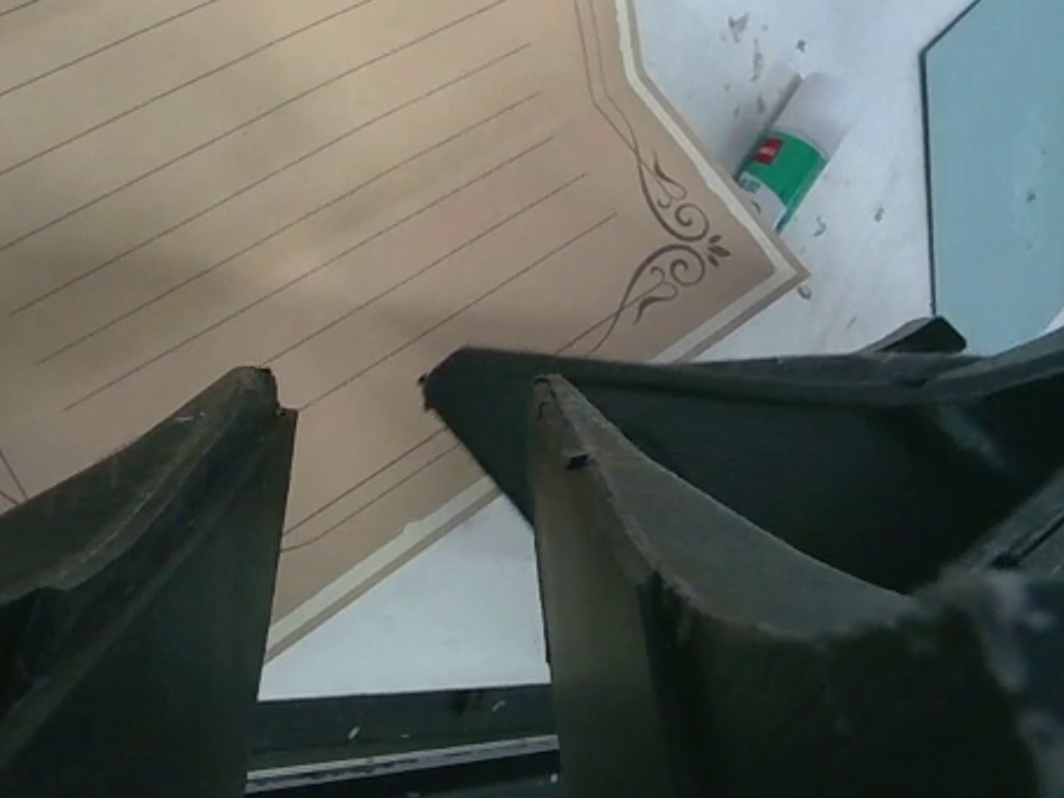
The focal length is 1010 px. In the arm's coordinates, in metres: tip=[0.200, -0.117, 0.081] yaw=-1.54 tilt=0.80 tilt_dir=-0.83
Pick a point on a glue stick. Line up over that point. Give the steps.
Glue stick: pixel (787, 159)
Going straight down, the gripper lands at: (186, 247)
Offset right in the picture ≈ 0.179 m
Offset up in the picture ≈ -0.009 m (as if seen from straight overhead; perspective puts the point's pixel above the landing spot)
Picture right, in the arm's axes = (cos(yaw), sin(yaw)) = (cos(-1.54), sin(-1.54)) = (0.031, -1.000)
Picture up, in the arm's axes = (-sin(yaw), cos(yaw)) = (1.000, 0.031)
Move = offset right · picture right + offset up · picture up = 0.179 · (0.031, -1.000) + (-0.009) · (1.000, 0.031) = (-0.003, -0.179) m
New position = tip + move = (0.200, -0.117) + (-0.003, -0.179) = (0.197, -0.296) m
Length of the move = √((-0.003)² + (-0.179)²) = 0.179 m
Lined up already (within 0.02 m)? 0.179 ≥ 0.02, so no
